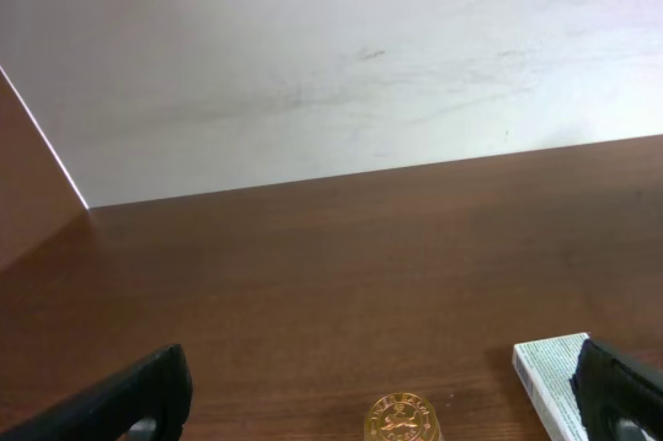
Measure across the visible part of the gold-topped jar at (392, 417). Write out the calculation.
Physical size ≈ 3.6 cm
Edge pixels: (365, 417), (436, 417)
Apparent size = 436 − 365 = 71 px
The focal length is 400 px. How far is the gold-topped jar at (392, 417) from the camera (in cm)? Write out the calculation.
Depth = focal length × physical size ÷ apparent size = 400 × 3.6 ÷ 71 = 20.3 cm
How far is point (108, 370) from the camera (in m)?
0.34
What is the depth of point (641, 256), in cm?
36.5
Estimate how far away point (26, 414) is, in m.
0.31
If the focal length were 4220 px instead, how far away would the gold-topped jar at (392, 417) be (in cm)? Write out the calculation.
Depth = focal length × physical size ÷ apparent size = 4220 × 3.6 ÷ 71 = 214.0 cm
